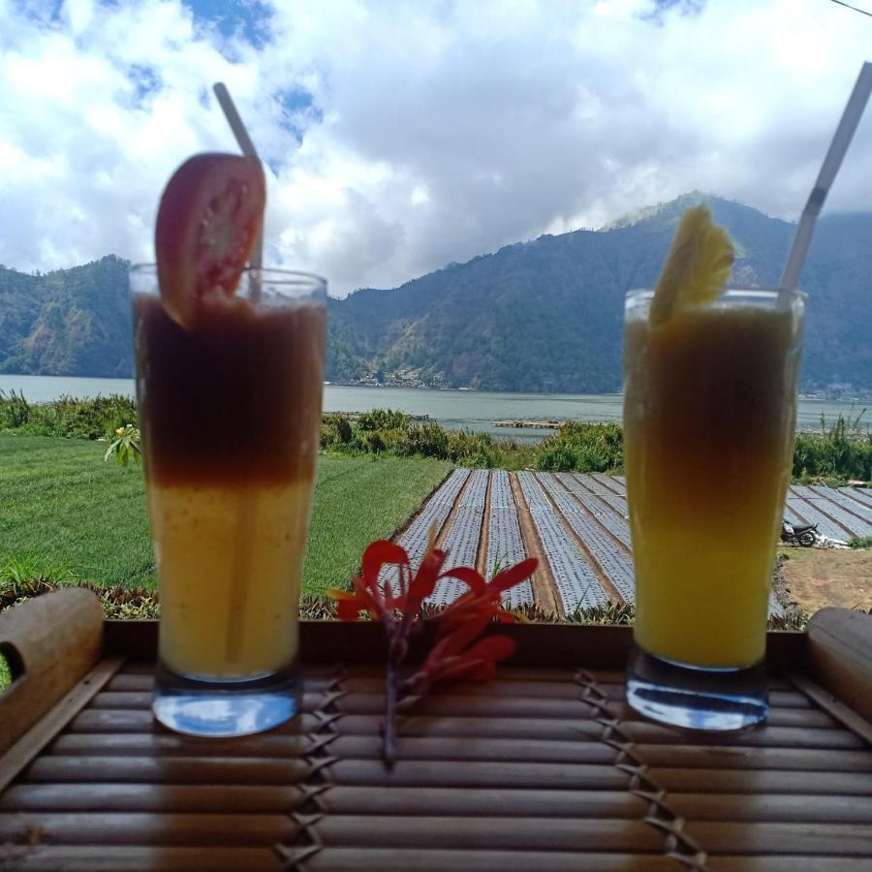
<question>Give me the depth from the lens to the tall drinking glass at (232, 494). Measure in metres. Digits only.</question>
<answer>0.371</answer>
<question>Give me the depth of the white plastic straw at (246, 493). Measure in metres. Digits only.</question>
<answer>0.372</answer>
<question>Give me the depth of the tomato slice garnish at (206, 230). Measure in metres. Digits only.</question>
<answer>0.345</answer>
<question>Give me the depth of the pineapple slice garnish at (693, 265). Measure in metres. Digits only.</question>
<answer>0.369</answer>
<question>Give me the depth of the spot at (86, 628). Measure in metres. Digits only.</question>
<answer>0.406</answer>
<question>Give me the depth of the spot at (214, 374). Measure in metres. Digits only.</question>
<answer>0.366</answer>
